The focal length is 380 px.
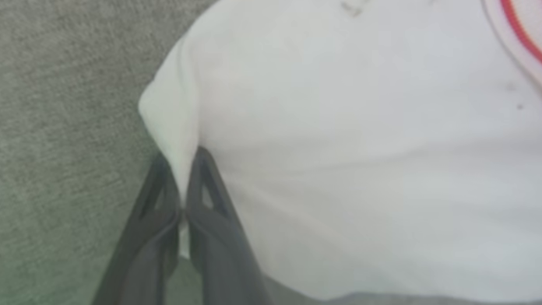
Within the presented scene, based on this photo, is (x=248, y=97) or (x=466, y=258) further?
(x=466, y=258)

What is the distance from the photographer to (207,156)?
0.09 meters

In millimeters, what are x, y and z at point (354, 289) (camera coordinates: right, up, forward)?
(22, -37, 110)

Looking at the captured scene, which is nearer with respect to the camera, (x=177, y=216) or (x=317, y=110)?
(x=177, y=216)

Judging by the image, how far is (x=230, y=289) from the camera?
66 millimetres

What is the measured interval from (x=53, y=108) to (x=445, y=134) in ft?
0.34

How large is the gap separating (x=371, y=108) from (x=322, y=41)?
2.2 centimetres

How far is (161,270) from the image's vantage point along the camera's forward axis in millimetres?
70

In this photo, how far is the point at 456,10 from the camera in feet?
0.37

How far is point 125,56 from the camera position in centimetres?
8.7

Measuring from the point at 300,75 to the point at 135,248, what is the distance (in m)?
0.06

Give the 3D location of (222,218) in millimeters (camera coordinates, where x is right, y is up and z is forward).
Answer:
(-10, -14, 79)

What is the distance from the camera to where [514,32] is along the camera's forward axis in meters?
0.12

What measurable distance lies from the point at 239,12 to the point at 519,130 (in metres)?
0.09

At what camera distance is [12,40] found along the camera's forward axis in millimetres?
79

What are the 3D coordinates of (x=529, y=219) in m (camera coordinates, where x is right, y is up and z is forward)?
(0.072, -0.019, 0.121)

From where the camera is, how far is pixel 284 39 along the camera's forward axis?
9.8 cm

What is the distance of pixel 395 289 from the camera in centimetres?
11.4

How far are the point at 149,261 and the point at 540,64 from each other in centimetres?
12.0
